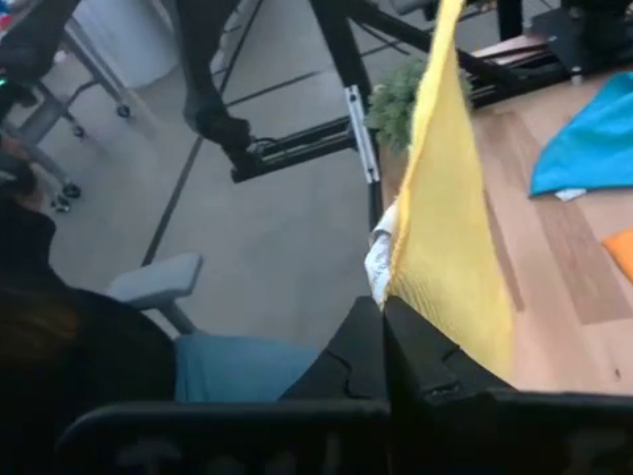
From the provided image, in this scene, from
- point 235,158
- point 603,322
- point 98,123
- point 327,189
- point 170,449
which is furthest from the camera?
point 98,123

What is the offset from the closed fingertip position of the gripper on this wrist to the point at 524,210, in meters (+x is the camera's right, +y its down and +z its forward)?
(0.243, -0.052, 0.411)

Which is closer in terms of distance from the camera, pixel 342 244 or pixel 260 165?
pixel 260 165

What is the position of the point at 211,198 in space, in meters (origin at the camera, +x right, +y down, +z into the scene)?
(-0.603, -0.225, 2.495)

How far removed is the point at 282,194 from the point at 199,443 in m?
2.222

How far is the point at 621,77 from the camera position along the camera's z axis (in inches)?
22.18

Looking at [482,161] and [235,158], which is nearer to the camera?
[482,161]

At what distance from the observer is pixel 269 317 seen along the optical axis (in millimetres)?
1713

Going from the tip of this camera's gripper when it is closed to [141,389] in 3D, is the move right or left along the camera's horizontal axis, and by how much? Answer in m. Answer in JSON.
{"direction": "left", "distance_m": 0.272}

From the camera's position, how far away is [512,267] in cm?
47.4

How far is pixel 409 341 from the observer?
0.079 m

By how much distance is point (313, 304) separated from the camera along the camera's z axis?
166.4 centimetres

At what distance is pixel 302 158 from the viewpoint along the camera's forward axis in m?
0.794

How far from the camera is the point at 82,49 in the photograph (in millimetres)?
3739

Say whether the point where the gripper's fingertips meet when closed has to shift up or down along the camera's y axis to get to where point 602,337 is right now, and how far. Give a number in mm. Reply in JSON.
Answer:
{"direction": "down", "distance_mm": 72}

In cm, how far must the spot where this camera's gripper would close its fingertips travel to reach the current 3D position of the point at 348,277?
158.5

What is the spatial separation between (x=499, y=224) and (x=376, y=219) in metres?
0.168

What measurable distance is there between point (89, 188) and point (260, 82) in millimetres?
1545

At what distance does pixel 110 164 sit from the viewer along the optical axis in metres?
3.452

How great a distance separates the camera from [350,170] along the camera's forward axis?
2142 millimetres

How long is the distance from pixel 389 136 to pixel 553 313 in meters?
0.314

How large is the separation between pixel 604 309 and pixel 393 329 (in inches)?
16.16

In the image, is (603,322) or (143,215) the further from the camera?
(143,215)

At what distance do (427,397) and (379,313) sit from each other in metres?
0.031

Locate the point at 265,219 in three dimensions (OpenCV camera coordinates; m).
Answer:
(-0.250, -0.089, 2.147)

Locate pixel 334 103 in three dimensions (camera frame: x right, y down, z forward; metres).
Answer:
(0.115, -0.839, 2.690)

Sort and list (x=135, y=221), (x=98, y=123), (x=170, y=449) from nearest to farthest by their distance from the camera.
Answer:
1. (x=170, y=449)
2. (x=135, y=221)
3. (x=98, y=123)
